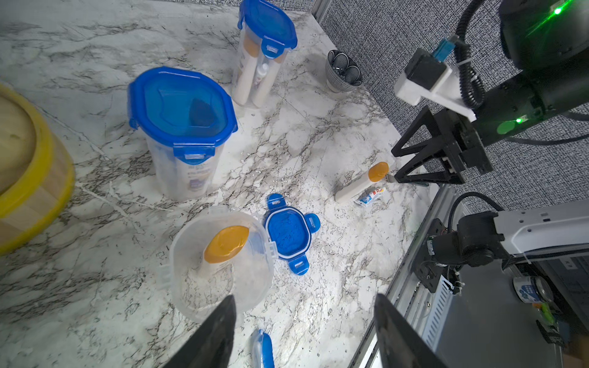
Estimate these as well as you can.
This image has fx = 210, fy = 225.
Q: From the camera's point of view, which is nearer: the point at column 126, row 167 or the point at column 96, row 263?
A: The point at column 96, row 263.
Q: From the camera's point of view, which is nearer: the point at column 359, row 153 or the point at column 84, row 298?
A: The point at column 84, row 298.
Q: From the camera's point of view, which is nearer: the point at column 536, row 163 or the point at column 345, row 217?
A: The point at column 345, row 217.
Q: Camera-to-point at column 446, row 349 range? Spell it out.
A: Sixteen inches.
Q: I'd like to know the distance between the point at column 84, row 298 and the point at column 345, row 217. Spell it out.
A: Fifteen inches.
